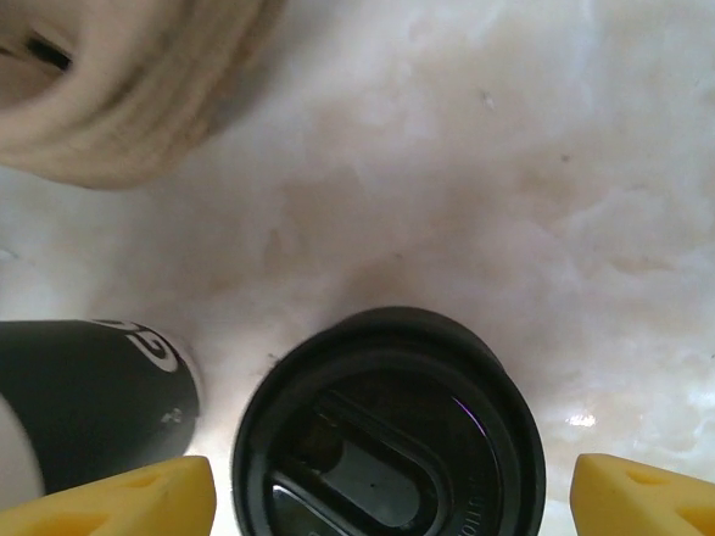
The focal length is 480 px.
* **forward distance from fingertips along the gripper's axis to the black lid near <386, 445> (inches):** 1.0
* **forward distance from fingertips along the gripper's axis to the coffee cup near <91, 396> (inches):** 1.2
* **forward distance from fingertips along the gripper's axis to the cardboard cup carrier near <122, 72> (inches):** 1.7
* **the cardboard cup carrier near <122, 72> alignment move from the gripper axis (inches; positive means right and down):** -2.2, -2.8
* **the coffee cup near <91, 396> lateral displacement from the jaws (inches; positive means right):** -3.0
